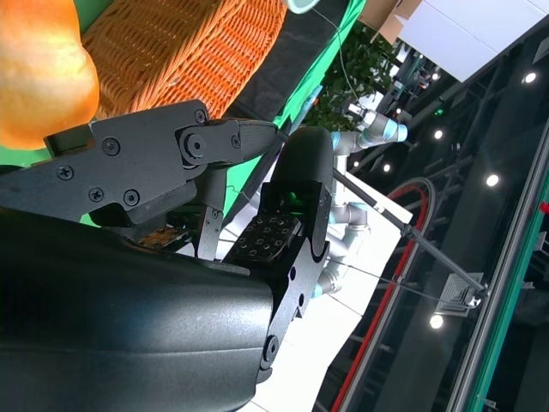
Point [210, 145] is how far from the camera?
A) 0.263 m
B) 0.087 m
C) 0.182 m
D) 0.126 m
D
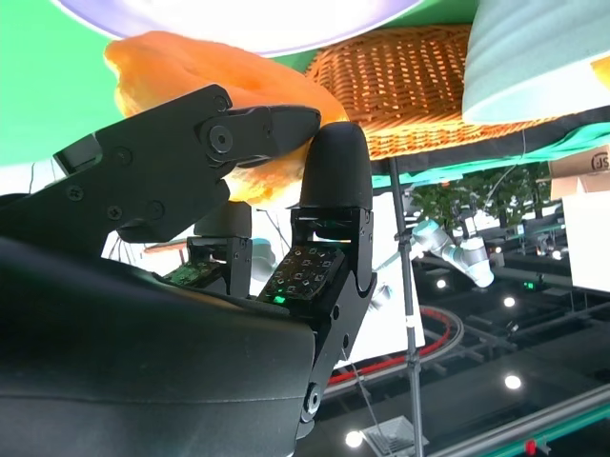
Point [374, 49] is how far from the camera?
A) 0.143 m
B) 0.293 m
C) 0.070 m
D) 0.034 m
B
